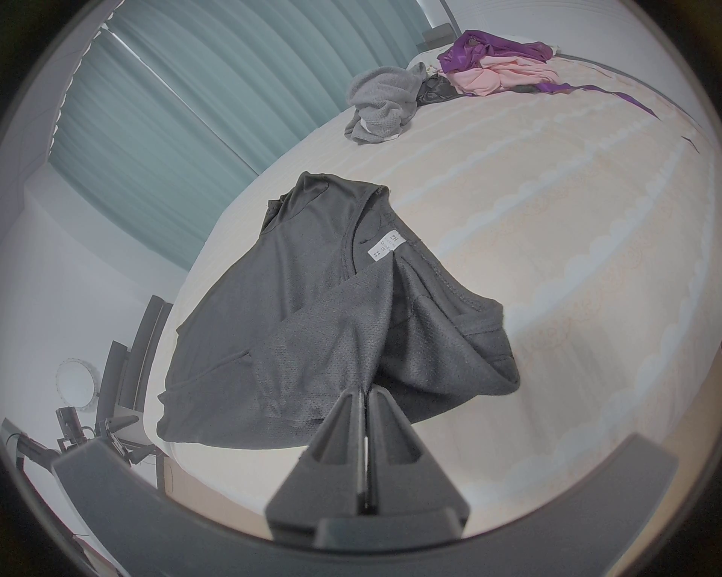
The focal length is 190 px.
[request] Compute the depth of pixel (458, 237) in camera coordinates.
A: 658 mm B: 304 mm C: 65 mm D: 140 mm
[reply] D
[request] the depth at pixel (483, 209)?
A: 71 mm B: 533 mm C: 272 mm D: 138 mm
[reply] D
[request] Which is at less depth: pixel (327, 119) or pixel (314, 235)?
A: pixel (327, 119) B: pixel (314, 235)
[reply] B
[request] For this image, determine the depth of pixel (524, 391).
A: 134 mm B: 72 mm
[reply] B
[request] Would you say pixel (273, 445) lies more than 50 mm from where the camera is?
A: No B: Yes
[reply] B
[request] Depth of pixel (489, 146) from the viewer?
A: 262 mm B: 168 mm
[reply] B
